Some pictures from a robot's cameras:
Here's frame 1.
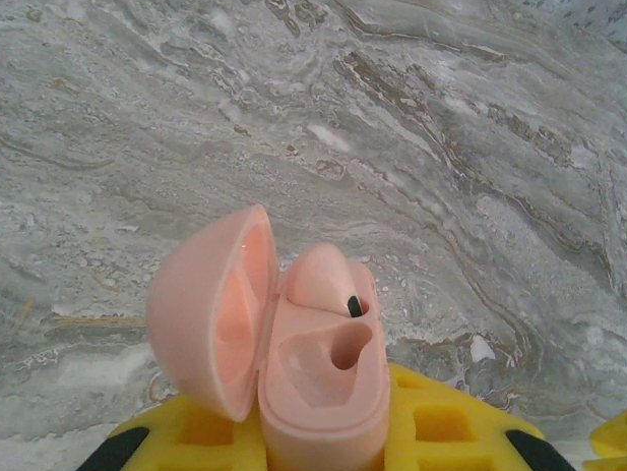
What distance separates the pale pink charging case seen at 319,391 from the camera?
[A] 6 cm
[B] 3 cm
[A] 6 cm
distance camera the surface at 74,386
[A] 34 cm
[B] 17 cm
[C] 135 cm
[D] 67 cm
[B] 17 cm
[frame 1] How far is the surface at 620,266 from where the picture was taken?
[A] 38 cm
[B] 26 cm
[A] 38 cm
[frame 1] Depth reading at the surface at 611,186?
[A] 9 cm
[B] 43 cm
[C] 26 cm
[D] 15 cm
[B] 43 cm
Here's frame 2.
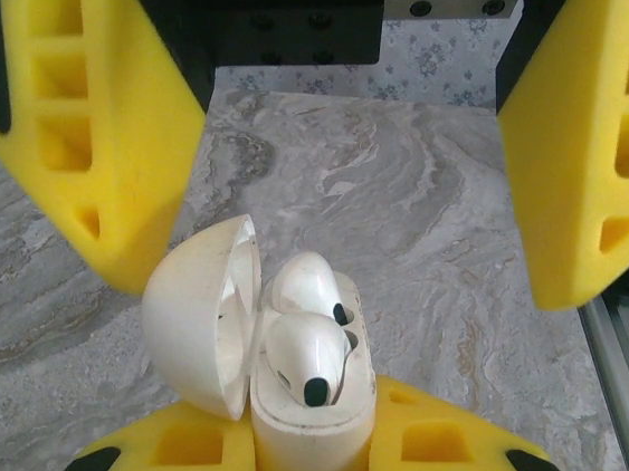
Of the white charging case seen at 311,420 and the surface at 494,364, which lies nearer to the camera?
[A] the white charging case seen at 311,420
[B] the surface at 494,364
[A] the white charging case seen at 311,420
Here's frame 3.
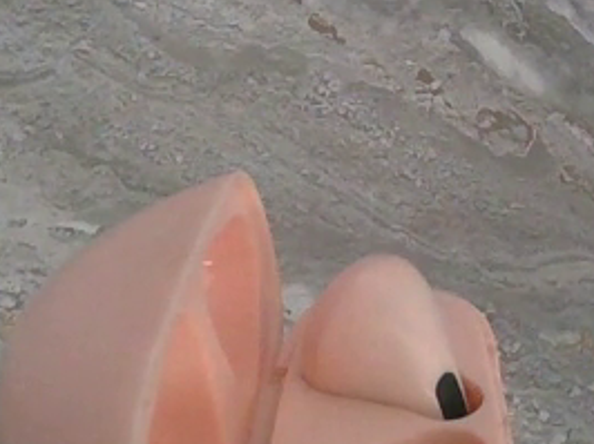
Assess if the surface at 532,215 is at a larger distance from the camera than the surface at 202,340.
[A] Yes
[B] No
[A] Yes
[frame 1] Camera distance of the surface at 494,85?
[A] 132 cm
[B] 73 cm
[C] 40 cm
[C] 40 cm
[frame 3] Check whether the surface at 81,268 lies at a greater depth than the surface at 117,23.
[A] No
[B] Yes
[A] No
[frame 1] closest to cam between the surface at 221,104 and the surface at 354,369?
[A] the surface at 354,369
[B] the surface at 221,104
[A] the surface at 354,369
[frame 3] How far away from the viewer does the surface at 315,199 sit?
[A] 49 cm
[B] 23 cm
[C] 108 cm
[B] 23 cm
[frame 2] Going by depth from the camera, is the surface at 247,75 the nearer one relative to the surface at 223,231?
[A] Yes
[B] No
[B] No
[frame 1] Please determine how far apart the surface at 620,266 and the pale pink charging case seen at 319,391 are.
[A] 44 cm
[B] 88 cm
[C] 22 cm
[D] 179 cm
[A] 44 cm
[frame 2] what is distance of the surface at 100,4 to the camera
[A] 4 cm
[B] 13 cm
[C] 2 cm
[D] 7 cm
[D] 7 cm
